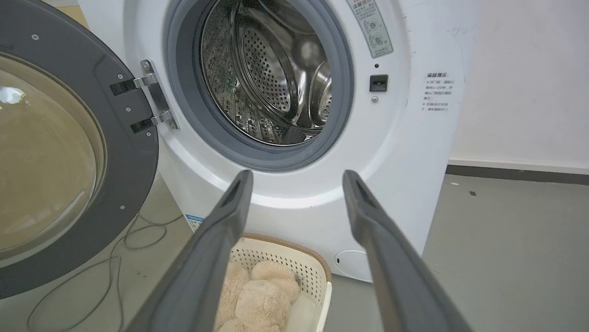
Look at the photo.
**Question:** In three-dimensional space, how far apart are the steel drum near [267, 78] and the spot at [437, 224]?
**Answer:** 69.8 cm or so.

